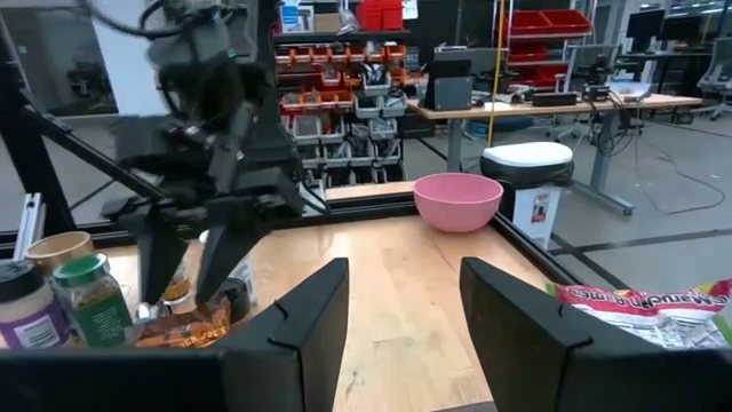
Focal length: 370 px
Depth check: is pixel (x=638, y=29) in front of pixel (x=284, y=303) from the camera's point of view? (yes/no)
no
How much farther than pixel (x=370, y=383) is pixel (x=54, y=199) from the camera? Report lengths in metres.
0.23
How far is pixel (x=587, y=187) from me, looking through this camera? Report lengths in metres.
2.90
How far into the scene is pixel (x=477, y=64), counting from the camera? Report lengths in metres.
2.27
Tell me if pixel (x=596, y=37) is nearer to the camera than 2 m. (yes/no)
no
